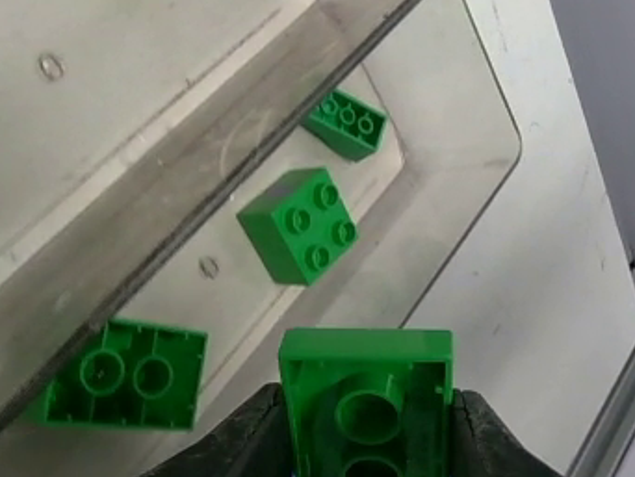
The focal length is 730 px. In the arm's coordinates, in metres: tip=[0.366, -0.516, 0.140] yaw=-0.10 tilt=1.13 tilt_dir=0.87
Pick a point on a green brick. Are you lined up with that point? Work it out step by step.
Green brick: at (138, 375)
Where the gripper would land, going straight down: (372, 404)
Gap right in the picture ≈ 0.004 m
Gap up in the picture ≈ -0.003 m
Picture right, in the arm's axes = (cos(yaw), sin(yaw)) = (cos(-0.10), sin(-0.10)) = (0.995, -0.100)
Picture up, in the arm's axes = (-sin(yaw), cos(yaw)) = (0.100, 0.995)
Move = gap right × picture right + gap up × picture up = 0.004 × (0.995, -0.100) + (-0.003) × (0.100, 0.995) = (0.004, -0.003) m
Goal = tip + move = (0.366, -0.516) + (0.004, -0.003) = (0.370, -0.519) m
Length of the move = √(0.004² + (-0.003)²) = 0.005 m
Lined up (within 0.02 m)? 0.005 < 0.02, so yes
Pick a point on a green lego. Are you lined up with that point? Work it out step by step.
Green lego: at (368, 394)
Where the gripper would land, going straight down: (372, 404)
Gap right in the picture ≈ -0.014 m
Gap up in the picture ≈ 0.005 m
Picture right, in the arm's axes = (cos(yaw), sin(yaw)) = (cos(-0.10), sin(-0.10)) = (0.995, -0.100)
Picture up, in the arm's axes = (-sin(yaw), cos(yaw)) = (0.100, 0.995)
Move = gap right × picture right + gap up × picture up = -0.014 × (0.995, -0.100) + 0.005 × (0.100, 0.995) = (-0.013, 0.006) m
Goal = tip + move = (0.366, -0.516) + (-0.013, 0.006) = (0.353, -0.510) m
Length of the move = √((-0.013)² + 0.006²) = 0.014 m
Lined up (within 0.02 m)? 0.014 < 0.02, so yes
